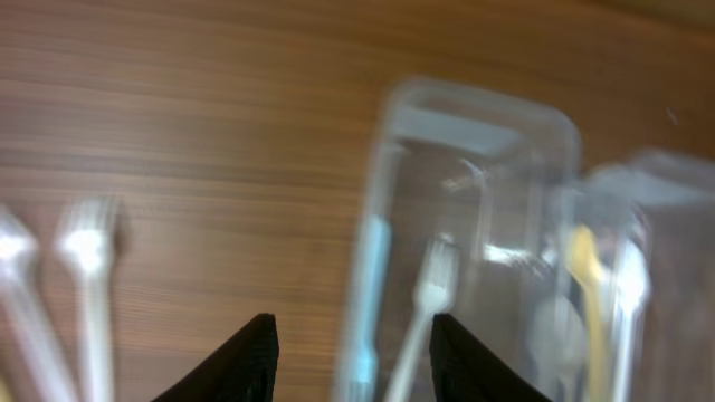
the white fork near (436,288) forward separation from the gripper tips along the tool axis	0.181 metres.
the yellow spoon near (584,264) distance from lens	0.338 metres.
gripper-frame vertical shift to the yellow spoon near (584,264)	Down by 0.129 metres.
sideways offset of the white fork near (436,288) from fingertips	Right by 0.069 metres.
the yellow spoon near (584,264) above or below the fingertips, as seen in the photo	Above.
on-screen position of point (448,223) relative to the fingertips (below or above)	Above.
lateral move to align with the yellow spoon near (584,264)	Right by 0.214 metres.
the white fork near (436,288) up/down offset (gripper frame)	Down by 0.135 metres.
